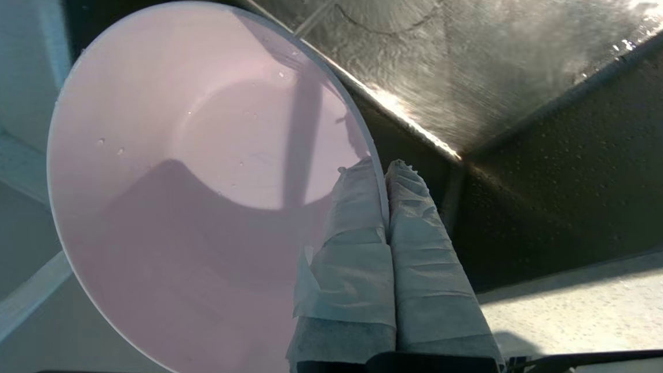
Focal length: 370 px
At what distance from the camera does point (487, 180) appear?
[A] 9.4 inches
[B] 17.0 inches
B
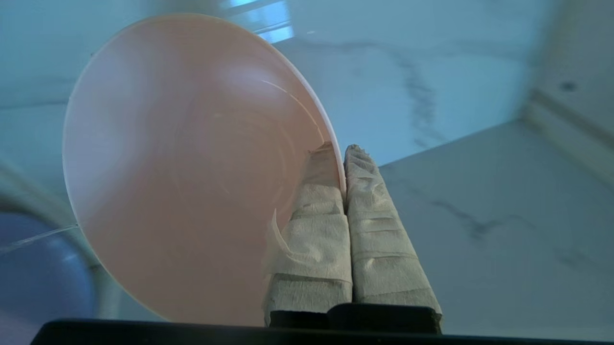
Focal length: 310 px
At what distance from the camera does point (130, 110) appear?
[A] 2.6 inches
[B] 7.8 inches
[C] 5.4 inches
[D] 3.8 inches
C
